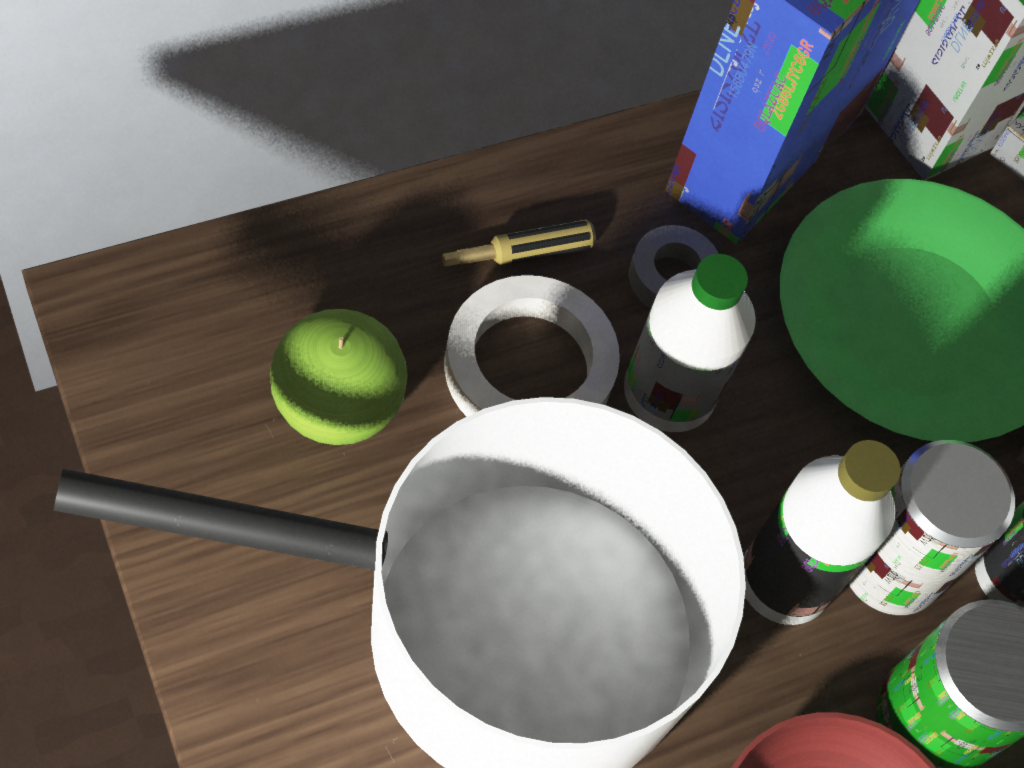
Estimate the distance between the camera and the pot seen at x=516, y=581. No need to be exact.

Estimated at 993mm.

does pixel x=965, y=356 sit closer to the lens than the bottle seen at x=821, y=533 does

No

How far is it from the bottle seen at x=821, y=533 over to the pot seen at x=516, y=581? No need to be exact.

Approximately 195mm.

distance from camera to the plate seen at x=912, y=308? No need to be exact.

The camera is 1117mm from the plate seen at x=912, y=308.

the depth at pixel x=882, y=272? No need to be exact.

The depth is 1128mm.

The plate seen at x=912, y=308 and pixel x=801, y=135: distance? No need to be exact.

I'd say 151mm.

